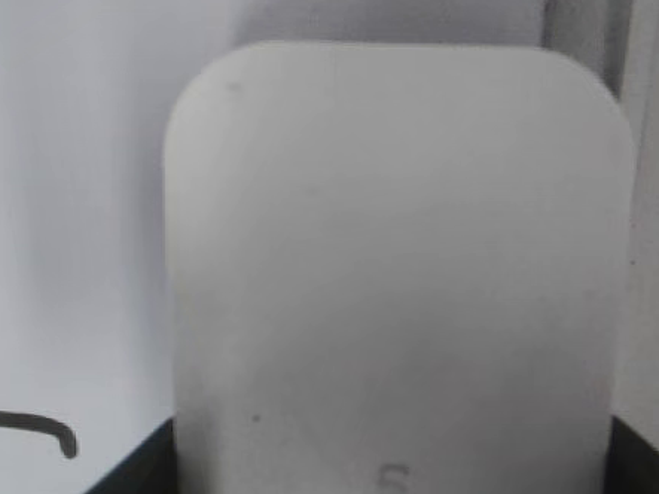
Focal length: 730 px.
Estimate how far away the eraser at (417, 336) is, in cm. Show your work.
Real span ≈ 5.8 cm
Edge pixels: (176, 336), (612, 336)
Apparent span = 612 − 176 = 436 px
Depth = focal length × real span / apparent span = 730 × 5.8 / 436 = 9.7 cm
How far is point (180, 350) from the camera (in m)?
0.10
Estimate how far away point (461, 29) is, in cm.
12.3
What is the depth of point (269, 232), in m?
0.09
